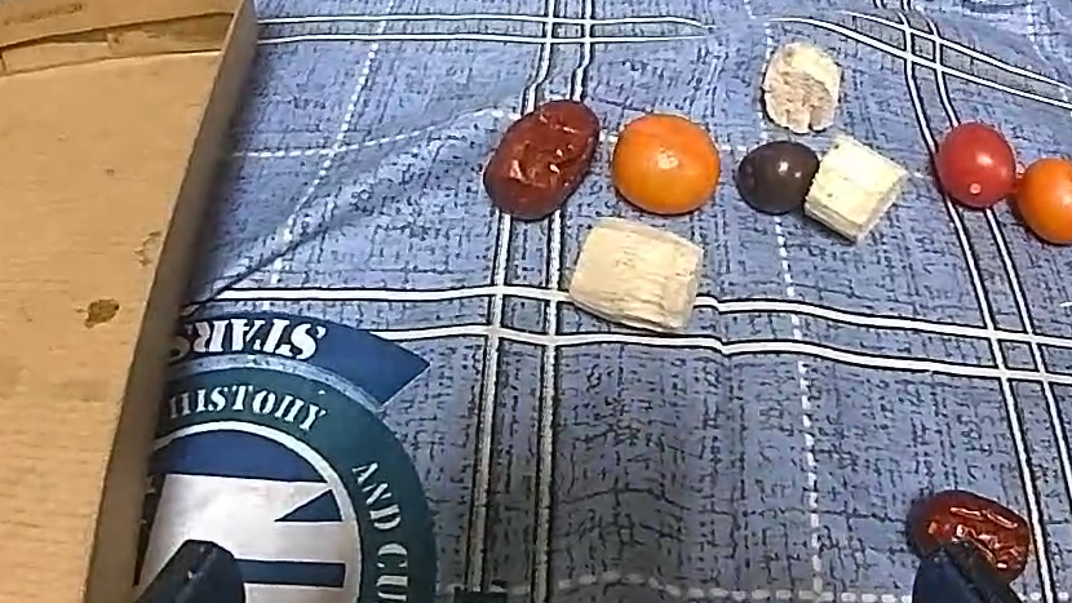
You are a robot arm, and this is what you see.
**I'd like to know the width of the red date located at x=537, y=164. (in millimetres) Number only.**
27

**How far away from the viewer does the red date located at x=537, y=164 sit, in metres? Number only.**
0.228

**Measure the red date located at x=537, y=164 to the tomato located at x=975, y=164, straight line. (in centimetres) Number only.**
15.0

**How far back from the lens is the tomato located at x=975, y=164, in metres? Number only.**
0.247

